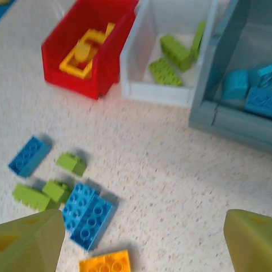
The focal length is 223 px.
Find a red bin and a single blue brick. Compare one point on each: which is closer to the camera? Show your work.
Red bin: at (71, 62), depth ~ 40.9 cm
Single blue brick: at (29, 154), depth ~ 35.6 cm
Depths: 35.6 < 40.9
Answer: single blue brick
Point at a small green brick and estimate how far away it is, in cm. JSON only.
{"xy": [71, 163], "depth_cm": 32.0}
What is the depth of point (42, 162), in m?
0.368
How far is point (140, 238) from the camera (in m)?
0.288
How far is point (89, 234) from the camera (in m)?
0.283
